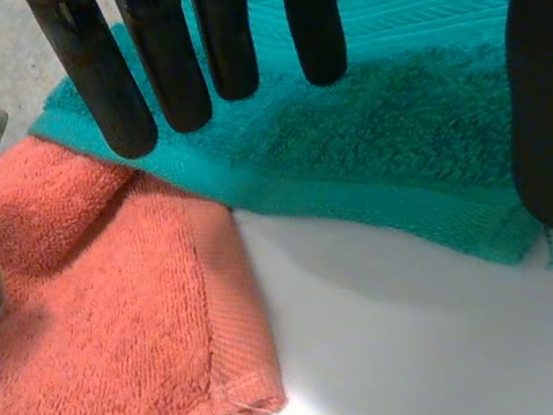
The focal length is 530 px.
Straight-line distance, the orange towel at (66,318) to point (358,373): 13.4 centimetres.
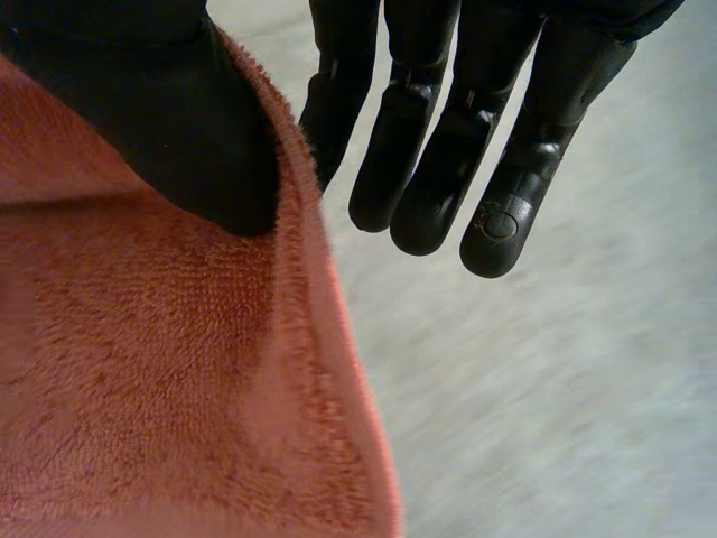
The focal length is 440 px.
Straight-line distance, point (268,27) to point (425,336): 47.6 centimetres.
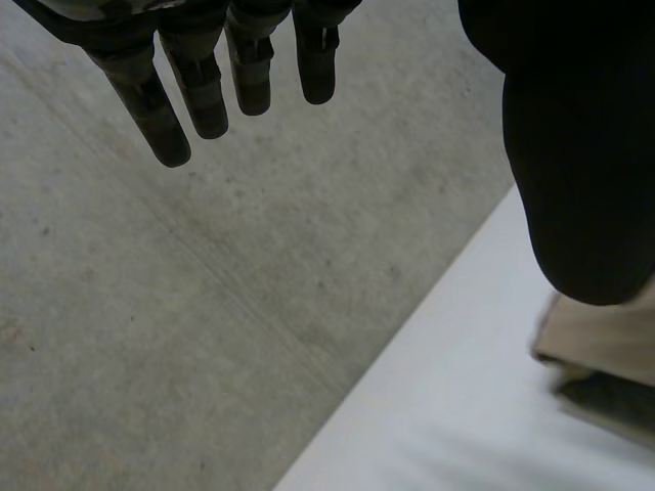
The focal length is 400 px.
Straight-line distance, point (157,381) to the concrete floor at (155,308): 10.2 centimetres.
